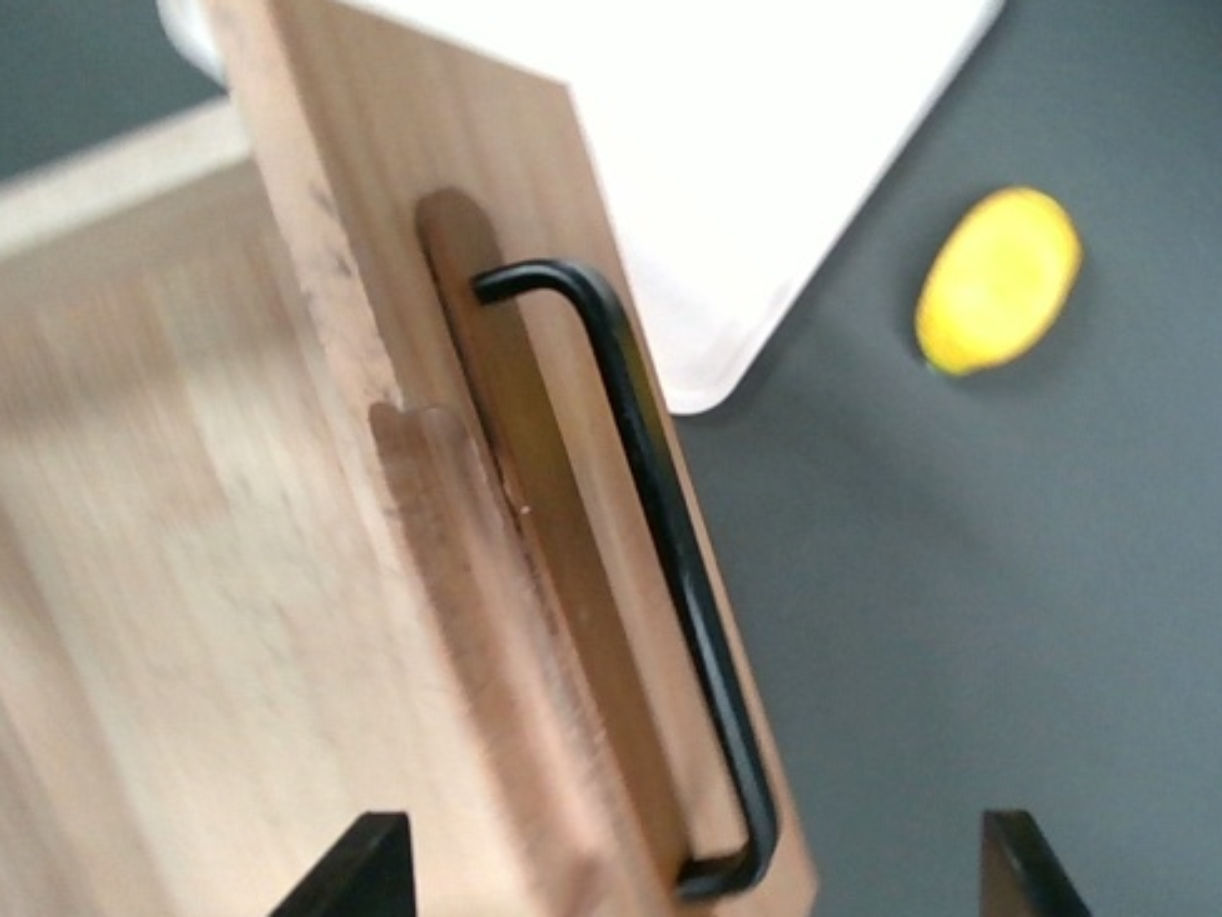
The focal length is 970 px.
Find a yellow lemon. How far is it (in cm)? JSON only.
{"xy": [1005, 269], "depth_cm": 40.5}
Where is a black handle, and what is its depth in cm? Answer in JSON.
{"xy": [732, 873], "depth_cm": 24.7}
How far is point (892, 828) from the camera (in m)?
0.54
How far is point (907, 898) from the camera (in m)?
0.55
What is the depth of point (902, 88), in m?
0.43
